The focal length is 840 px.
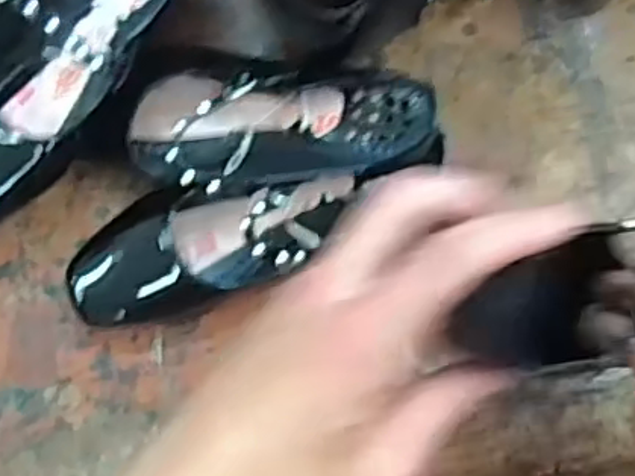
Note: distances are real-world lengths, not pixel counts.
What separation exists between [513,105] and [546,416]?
0.188 meters

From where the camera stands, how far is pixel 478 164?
20.28 inches

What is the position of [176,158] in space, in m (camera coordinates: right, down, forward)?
(-0.074, -0.042, 0.447)

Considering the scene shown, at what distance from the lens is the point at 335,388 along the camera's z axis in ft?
0.920

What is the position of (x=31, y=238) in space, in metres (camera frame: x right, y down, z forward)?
(-0.174, 0.000, 0.516)

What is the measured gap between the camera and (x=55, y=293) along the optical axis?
51.7cm

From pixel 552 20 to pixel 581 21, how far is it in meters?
0.018

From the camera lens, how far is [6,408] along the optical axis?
50.5cm

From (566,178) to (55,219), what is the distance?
0.314m

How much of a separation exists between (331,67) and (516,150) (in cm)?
12.4

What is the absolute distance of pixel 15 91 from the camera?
0.492 m

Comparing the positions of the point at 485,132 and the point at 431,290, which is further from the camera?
the point at 485,132

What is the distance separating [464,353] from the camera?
12.70 inches

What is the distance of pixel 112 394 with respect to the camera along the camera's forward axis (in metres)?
0.502

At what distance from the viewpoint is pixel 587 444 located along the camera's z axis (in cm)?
49.3

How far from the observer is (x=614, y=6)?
1.739ft

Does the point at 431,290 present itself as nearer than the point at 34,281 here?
Yes

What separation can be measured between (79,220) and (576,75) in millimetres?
323

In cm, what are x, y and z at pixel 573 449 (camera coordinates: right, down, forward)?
(14.9, 12.3, 49.3)

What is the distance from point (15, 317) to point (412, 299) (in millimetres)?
314
